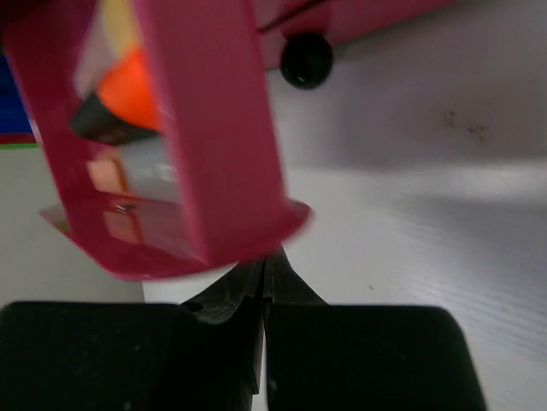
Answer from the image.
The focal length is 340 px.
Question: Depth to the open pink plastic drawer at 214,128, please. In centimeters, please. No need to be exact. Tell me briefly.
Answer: From the lens, the open pink plastic drawer at 214,128 is about 7 cm away.

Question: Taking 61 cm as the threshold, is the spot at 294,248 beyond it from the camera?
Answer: nope

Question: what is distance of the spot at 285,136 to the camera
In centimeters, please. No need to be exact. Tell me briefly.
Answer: The spot at 285,136 sits 26 cm from the camera.

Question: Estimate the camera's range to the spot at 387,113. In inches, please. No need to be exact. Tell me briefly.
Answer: Relative to the camera, the spot at 387,113 sits at a depth of 8 in.

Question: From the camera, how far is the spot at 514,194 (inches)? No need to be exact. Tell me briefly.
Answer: The distance between the lens and the spot at 514,194 is 6 in.

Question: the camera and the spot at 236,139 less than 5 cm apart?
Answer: nope

